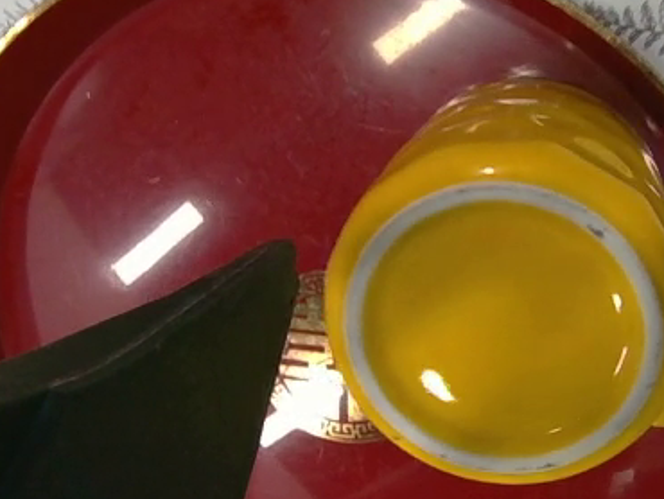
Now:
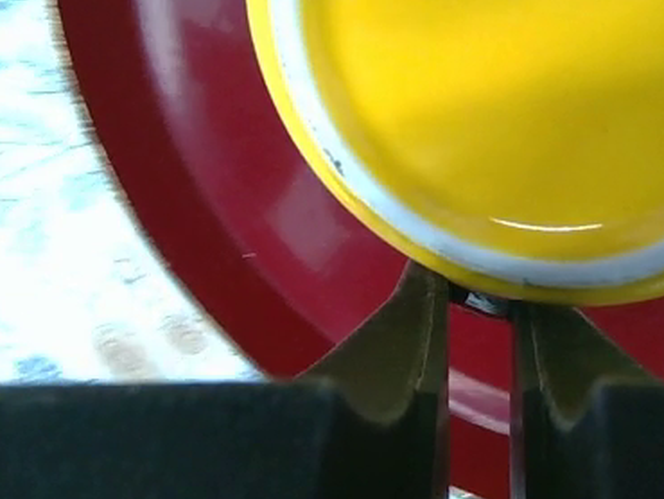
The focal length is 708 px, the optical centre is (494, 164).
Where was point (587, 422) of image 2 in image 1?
on the gripper
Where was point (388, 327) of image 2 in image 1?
on the gripper
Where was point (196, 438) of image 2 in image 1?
on the gripper
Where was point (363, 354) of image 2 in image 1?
on the gripper
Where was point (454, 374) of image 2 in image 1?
on the gripper
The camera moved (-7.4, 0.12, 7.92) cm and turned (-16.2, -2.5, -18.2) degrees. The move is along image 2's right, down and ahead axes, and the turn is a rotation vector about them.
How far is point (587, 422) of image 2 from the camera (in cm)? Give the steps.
Match in image 1: it moves with the camera, so can't triangulate
Depth ≈ 3.4 cm
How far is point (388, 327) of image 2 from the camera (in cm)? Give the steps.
Match in image 1: it moves with the camera, so can't triangulate
Depth ≈ 9.5 cm
